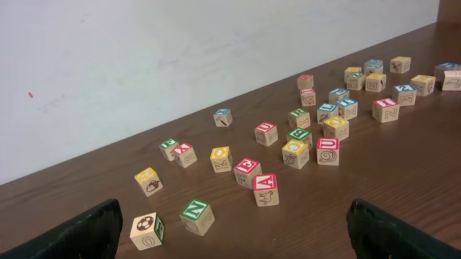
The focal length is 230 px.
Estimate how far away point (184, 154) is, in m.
0.415
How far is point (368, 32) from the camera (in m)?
0.751
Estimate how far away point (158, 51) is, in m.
0.548
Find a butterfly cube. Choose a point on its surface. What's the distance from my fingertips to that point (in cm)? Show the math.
Where the fingertips would meet: at (229, 212), depth ≈ 9.5 cm
Butterfly cube: at (264, 187), depth ≈ 29.9 cm
Forward = object depth - fingertip depth = 29.9 - 9.5 = 20.4 cm
Right of the fingertips ≈ 4.2 cm
Down from the fingertips ≈ 4.0 cm
Distance = √(forward² + right² + down²) = √(20.4² + 4.2² + 4.0²) = 21.2 cm
